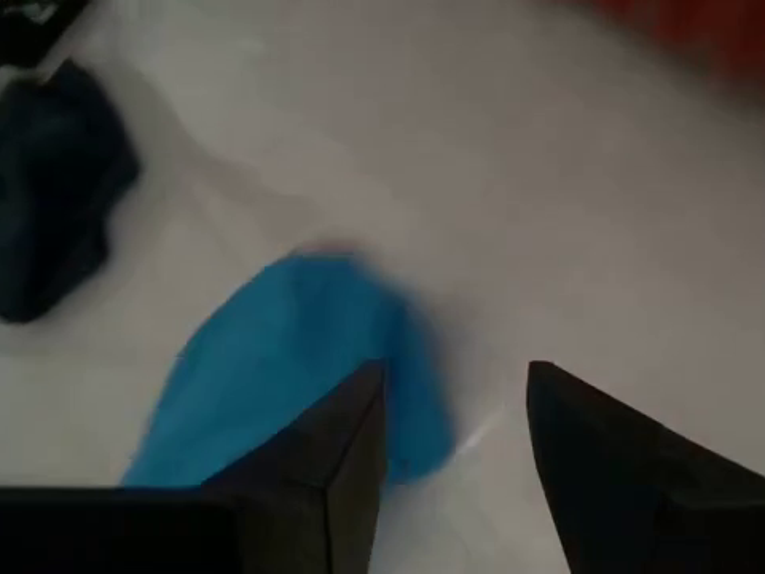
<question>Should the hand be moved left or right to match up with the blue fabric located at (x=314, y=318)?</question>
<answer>left</answer>
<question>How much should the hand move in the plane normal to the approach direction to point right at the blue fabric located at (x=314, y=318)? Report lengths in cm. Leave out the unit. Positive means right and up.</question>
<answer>[-5.8, -5.0]</answer>
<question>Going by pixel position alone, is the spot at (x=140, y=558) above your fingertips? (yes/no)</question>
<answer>No</answer>
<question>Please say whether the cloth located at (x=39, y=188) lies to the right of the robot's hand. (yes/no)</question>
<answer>No</answer>
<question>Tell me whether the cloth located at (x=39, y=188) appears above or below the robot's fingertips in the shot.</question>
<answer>Above</answer>
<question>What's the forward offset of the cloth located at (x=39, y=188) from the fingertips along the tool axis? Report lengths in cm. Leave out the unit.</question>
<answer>30.6</answer>
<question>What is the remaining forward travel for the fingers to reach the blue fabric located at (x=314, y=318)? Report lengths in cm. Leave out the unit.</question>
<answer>14.4</answer>
